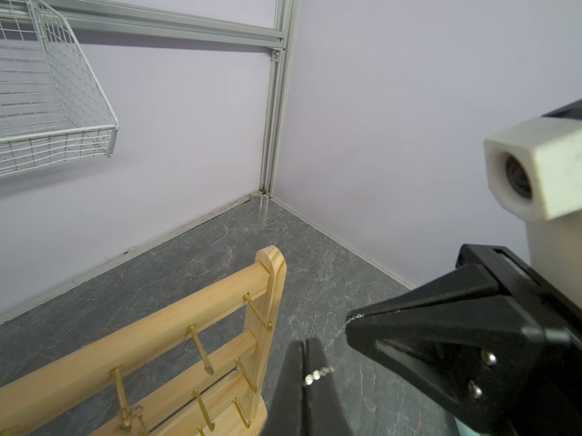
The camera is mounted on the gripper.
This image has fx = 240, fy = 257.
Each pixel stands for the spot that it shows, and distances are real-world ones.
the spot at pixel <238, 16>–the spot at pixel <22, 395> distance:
60.2cm
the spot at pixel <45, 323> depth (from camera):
39.4cm
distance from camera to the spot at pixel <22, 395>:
11.8cm
